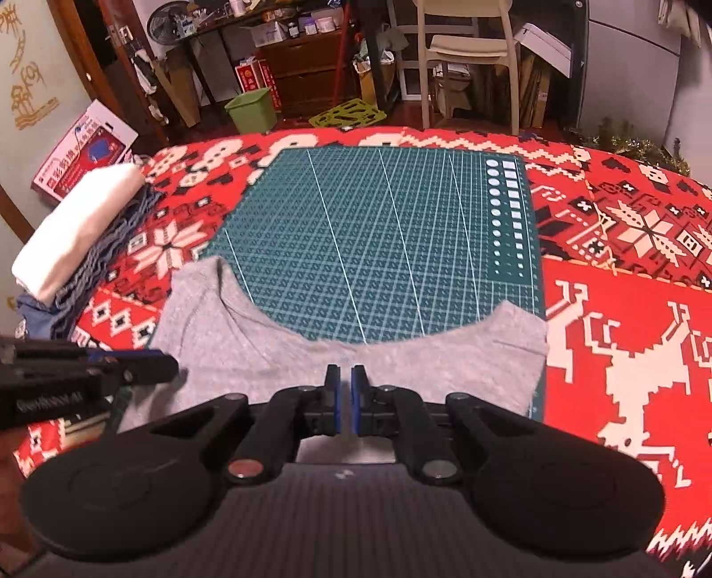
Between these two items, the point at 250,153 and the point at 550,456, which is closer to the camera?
the point at 550,456

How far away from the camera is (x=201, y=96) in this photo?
81.03 inches

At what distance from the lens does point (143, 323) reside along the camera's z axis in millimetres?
265

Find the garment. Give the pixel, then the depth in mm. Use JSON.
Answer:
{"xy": [276, 356], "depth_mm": 202}

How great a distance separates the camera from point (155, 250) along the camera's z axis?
0.331 metres

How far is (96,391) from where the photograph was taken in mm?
115

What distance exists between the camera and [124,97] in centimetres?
136.6

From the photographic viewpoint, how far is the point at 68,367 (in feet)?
0.353

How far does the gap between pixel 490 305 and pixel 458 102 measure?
1540 millimetres

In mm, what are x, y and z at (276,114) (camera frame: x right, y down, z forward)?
(-392, -1038, 1717)

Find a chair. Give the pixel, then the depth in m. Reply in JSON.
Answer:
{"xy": [472, 45], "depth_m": 0.888}

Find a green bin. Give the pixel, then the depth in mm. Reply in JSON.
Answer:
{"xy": [252, 109], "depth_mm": 1520}

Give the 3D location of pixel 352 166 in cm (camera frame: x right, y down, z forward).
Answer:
(1.0, -13.8, 34.6)

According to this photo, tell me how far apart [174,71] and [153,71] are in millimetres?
656

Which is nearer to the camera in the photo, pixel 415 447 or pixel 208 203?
pixel 415 447

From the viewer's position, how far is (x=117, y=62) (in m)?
1.230

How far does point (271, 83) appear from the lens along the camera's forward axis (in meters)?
1.641

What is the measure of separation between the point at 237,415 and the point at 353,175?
0.988 feet

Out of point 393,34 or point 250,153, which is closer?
point 250,153

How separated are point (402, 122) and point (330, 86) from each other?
44.0cm
